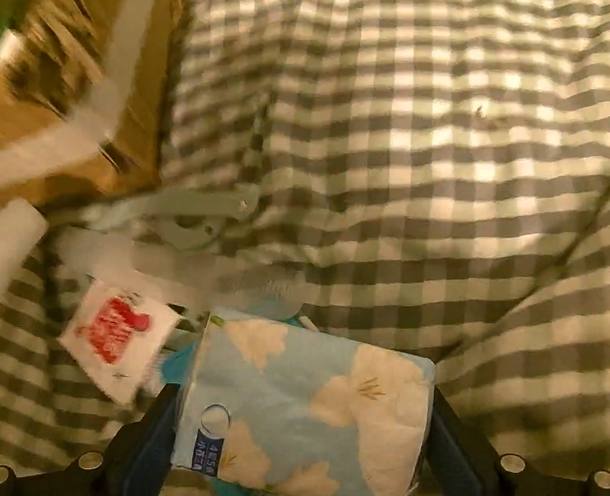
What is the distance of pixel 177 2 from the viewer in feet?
0.692

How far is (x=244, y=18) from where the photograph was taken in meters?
0.200

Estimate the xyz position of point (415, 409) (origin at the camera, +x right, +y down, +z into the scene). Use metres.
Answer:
(0.031, 0.044, 0.087)

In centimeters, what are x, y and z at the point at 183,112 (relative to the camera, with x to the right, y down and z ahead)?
(-7.7, -8.8, 20.6)

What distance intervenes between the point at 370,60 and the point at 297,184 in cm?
8.2

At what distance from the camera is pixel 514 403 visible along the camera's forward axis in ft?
0.328

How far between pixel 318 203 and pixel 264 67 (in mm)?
96

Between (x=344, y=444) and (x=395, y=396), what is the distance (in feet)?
0.063

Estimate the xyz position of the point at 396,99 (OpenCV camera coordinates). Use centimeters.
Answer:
(4.6, -7.7, 16.5)

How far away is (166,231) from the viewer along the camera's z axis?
0.191 meters

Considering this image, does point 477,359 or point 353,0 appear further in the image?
point 353,0

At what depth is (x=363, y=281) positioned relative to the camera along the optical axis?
15.7cm

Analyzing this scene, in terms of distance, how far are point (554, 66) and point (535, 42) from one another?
0.061 ft

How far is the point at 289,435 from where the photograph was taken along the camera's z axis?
0.085 m

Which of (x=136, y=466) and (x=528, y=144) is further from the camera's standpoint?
(x=528, y=144)

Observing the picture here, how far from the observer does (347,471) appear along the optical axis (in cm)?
8.1

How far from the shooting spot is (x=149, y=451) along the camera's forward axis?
0.071m

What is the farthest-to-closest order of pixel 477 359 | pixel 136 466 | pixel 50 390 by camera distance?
pixel 50 390, pixel 477 359, pixel 136 466

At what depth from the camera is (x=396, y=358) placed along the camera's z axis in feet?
0.306

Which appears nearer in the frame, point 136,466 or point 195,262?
point 136,466

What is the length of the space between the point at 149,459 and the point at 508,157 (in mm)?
181

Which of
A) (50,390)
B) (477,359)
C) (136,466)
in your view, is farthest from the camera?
(50,390)

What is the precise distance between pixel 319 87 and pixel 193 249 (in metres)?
0.111
